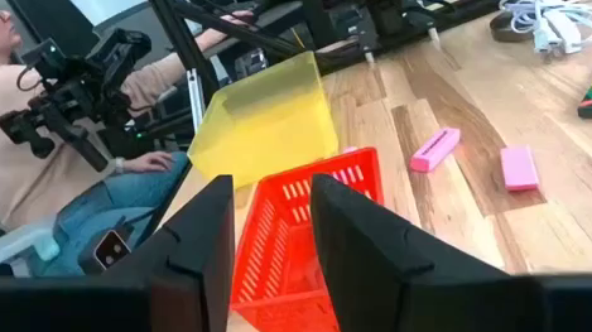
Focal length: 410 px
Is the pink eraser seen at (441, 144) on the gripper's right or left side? Right.
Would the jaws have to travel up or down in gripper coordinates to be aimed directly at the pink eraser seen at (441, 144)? Down.
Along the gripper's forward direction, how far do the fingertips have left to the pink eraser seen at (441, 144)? 26.0 centimetres.
